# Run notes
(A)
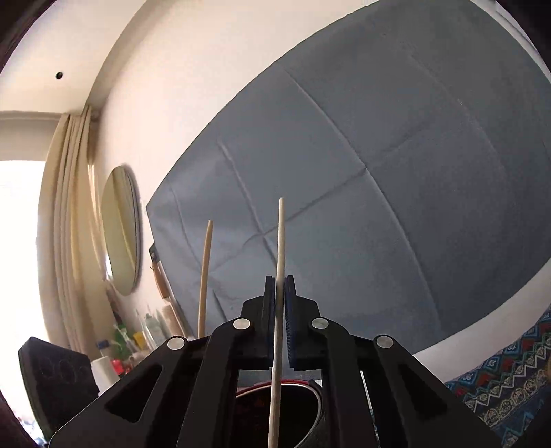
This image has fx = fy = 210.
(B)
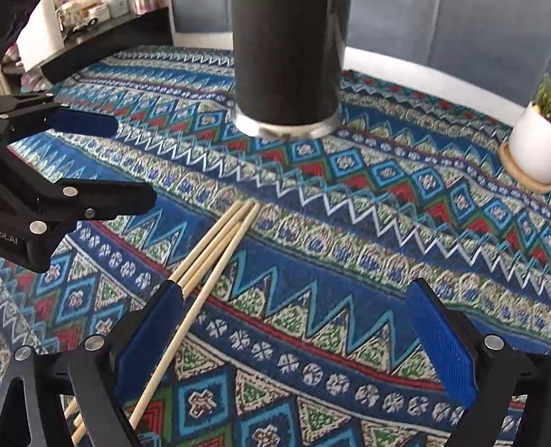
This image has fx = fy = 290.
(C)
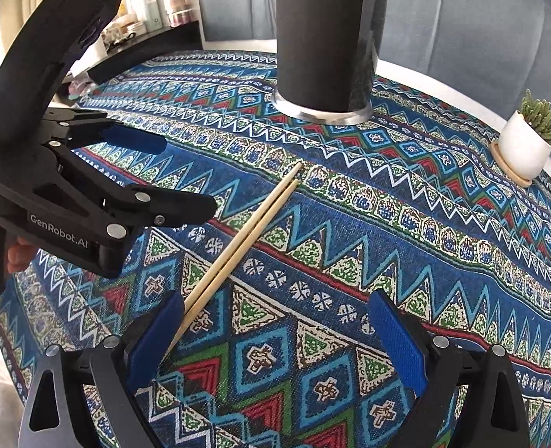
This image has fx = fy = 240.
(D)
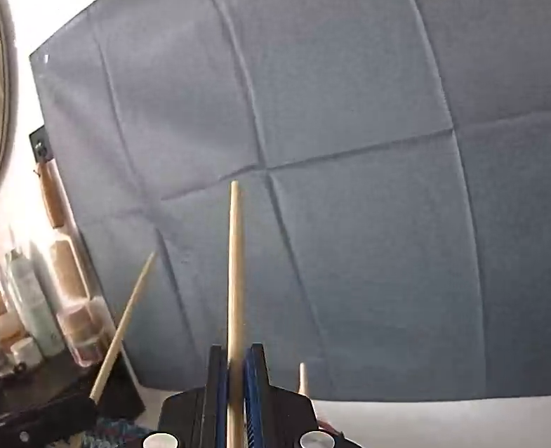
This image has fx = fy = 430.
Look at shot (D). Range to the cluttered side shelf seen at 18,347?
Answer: 71.4 centimetres
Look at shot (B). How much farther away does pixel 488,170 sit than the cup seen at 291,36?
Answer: 4.1 centimetres
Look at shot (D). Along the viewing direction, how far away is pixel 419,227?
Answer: 42.3 centimetres
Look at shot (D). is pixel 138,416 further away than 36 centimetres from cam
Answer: Yep
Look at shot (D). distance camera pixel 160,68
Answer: 51.0 centimetres
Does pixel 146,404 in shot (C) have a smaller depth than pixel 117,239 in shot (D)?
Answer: Yep
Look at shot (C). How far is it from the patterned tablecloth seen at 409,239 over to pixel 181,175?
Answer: 17.7 centimetres
